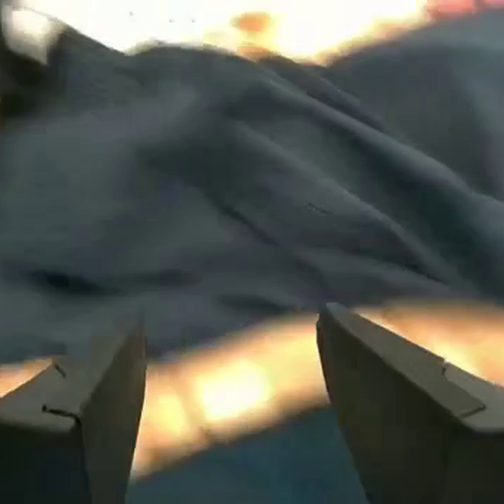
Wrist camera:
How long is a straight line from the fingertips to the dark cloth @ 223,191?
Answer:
8.3 in, roughly.
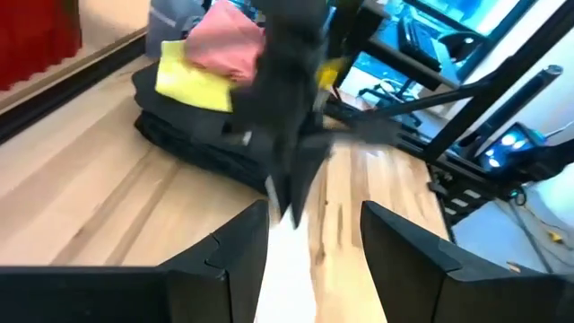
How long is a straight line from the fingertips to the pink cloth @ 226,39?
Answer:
13.5 in, roughly.
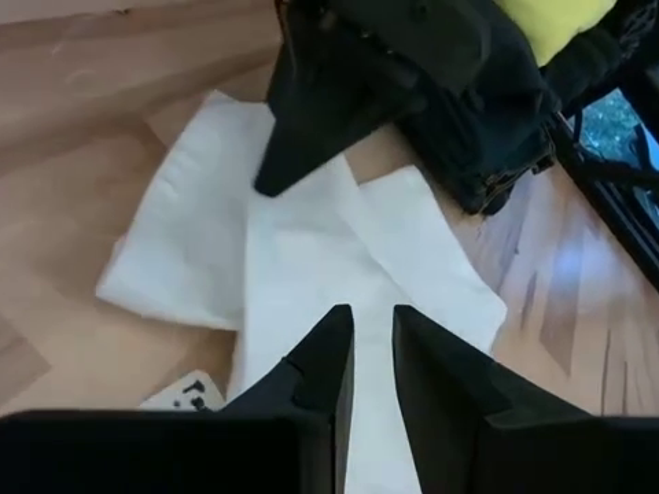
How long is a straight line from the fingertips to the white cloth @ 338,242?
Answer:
5.2 in, roughly.
